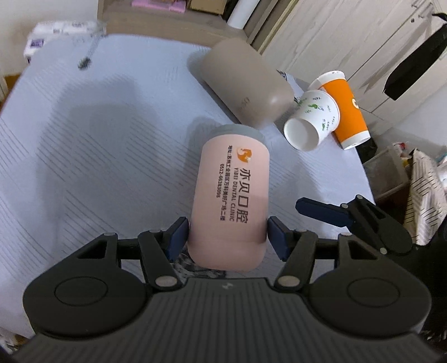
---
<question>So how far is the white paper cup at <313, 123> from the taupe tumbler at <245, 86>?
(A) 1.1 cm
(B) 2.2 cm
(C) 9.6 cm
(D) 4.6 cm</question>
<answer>(C)</answer>
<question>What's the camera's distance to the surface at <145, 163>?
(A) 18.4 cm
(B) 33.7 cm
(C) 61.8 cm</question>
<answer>(A)</answer>
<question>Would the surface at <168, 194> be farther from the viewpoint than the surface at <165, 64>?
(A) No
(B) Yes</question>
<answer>(A)</answer>
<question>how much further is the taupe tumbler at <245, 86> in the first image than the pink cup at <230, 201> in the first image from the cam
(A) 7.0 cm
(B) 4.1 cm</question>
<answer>(A)</answer>
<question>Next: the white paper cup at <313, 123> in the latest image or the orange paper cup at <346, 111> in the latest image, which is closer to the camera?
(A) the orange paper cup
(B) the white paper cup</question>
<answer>(B)</answer>
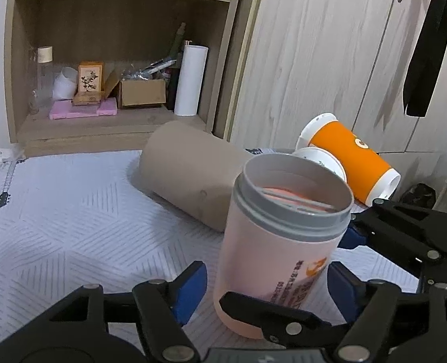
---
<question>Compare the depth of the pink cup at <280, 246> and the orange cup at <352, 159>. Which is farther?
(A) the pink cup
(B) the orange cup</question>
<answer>(B)</answer>
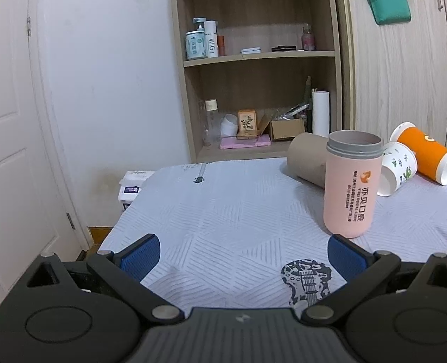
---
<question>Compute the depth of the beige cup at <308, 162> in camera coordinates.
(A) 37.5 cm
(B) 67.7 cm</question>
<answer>(A)</answer>
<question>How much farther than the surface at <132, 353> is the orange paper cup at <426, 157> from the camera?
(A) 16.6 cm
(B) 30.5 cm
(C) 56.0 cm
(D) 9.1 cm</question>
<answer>(B)</answer>
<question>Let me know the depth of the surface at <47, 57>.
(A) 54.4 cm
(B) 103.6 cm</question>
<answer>(B)</answer>
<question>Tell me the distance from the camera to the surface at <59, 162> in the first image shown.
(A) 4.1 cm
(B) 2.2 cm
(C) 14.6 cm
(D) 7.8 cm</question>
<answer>(C)</answer>
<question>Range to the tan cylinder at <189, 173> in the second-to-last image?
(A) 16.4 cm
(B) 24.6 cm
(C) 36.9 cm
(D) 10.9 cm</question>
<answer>(B)</answer>
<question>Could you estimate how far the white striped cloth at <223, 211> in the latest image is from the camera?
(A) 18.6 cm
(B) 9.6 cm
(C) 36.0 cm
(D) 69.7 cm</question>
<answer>(C)</answer>
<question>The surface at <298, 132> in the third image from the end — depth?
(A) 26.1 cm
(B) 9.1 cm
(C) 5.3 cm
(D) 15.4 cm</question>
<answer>(A)</answer>
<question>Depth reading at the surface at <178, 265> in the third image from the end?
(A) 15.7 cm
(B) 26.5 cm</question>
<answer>(A)</answer>
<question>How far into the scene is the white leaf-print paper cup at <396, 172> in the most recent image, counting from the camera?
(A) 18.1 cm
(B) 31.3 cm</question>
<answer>(B)</answer>
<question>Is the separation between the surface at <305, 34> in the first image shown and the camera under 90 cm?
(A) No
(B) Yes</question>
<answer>(B)</answer>
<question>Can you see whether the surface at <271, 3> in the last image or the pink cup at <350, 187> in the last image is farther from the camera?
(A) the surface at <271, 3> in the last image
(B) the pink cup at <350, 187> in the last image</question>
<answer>(A)</answer>
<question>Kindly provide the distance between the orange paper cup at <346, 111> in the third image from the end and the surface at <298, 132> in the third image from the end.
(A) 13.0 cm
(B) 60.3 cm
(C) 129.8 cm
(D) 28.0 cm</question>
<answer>(A)</answer>
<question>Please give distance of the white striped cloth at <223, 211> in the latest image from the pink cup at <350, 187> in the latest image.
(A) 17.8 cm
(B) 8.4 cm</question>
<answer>(A)</answer>
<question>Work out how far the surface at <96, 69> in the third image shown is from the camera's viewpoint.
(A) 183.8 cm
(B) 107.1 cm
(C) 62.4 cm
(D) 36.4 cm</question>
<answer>(B)</answer>
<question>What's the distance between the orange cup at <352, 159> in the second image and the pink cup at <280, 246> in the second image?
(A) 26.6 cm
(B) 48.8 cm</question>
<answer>(A)</answer>
